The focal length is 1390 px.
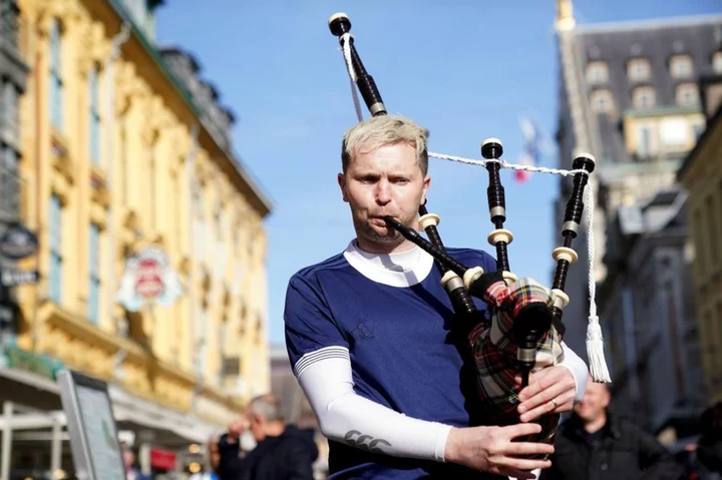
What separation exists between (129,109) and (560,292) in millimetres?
32310

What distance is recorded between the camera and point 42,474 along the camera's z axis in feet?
75.8

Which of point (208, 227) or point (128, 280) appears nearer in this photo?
point (128, 280)

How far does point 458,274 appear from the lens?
3.56 metres

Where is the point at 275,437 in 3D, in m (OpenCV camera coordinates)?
(-0.65, 1.49, 10.50)

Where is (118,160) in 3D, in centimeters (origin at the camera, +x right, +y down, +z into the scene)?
(-581, -190, 3334)

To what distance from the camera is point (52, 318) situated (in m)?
26.0

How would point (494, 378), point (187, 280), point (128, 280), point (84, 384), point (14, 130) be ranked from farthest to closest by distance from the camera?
1. point (187, 280)
2. point (128, 280)
3. point (14, 130)
4. point (84, 384)
5. point (494, 378)

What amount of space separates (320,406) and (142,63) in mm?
33506

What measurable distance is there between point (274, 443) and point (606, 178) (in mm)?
70982

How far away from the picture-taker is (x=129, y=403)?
30891 mm

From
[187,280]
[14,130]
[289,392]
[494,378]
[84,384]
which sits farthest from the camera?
[289,392]

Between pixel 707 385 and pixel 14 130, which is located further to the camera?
pixel 707 385

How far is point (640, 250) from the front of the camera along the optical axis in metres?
63.9

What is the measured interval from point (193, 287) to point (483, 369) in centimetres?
3747

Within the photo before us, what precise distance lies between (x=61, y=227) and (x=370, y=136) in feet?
82.7

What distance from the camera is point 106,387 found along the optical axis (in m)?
7.55

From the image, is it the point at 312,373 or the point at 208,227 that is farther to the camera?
the point at 208,227

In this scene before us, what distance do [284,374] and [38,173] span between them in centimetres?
4705

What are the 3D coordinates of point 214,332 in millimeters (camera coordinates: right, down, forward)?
(-4643, 2915, 43906)

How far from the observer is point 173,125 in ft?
131

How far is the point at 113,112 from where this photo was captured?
3253cm

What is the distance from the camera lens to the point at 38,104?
85.4ft
